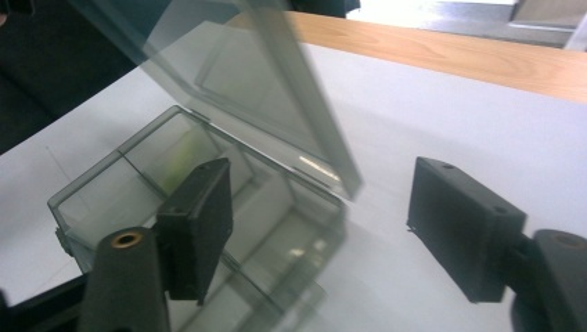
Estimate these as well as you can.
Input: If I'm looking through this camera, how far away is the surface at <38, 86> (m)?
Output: It's roughly 0.94 meters from the lens.
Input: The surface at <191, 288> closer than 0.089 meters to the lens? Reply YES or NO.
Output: YES.
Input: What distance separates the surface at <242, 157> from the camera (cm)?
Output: Approximately 23 centimeters.
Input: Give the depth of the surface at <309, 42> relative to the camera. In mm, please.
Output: Roughly 418 millimeters.
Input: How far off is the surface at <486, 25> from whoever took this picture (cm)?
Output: Maybe 143 centimeters.
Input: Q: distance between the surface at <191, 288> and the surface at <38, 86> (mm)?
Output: It's about 1212 millimeters.
